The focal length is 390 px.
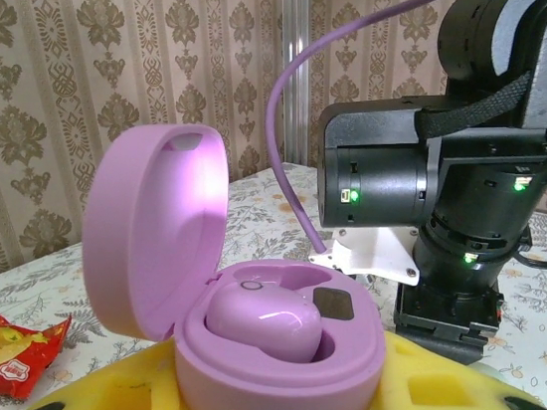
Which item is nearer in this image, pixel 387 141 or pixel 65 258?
pixel 387 141

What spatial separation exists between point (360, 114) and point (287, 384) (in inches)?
6.54

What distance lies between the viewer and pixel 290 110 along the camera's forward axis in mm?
891

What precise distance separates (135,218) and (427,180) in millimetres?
176

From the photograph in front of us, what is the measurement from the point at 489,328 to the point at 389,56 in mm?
625

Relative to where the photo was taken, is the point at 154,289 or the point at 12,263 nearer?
the point at 154,289

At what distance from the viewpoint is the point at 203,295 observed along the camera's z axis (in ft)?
0.26

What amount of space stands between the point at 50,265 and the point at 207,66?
41.7 cm

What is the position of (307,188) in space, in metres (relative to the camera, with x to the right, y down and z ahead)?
(0.066, -0.031, 0.745)

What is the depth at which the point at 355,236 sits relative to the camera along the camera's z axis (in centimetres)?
30.0

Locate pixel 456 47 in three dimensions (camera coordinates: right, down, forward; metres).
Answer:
(0.097, -0.083, 0.204)

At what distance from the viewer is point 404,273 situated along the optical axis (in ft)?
0.88

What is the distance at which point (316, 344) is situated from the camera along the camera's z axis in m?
0.07

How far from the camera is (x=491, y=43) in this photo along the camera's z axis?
0.562ft

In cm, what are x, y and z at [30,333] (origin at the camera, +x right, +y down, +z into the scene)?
(-22.5, 11.9, 35.4)

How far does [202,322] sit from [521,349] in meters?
0.38

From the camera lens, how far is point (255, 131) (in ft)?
2.74

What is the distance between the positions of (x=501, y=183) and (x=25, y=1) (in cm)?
54.1

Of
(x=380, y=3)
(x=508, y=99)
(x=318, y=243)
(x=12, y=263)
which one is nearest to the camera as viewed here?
(x=508, y=99)

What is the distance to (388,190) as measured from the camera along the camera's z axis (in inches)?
7.92

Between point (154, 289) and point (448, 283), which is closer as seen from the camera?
point (154, 289)

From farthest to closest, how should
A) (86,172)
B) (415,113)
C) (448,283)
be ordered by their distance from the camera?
(86,172) → (448,283) → (415,113)

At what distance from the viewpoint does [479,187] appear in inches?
7.94
